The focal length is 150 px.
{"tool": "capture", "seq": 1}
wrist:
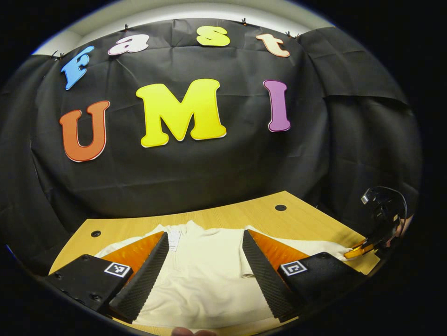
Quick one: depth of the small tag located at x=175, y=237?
43.9 cm
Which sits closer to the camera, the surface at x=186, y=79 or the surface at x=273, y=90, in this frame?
The surface at x=186, y=79
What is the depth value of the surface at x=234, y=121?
60.0 cm
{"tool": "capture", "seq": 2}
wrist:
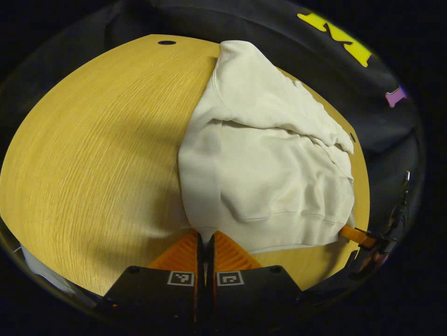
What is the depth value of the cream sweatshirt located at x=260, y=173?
19.3 cm
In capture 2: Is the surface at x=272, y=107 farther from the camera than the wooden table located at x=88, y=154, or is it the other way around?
The surface at x=272, y=107
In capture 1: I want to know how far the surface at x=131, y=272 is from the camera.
5.7 cm
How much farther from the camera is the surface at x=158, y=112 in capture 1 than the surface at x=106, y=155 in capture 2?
37.3 cm
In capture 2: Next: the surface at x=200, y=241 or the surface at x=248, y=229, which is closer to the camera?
The surface at x=200, y=241
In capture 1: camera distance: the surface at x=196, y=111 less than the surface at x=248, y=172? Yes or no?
Yes
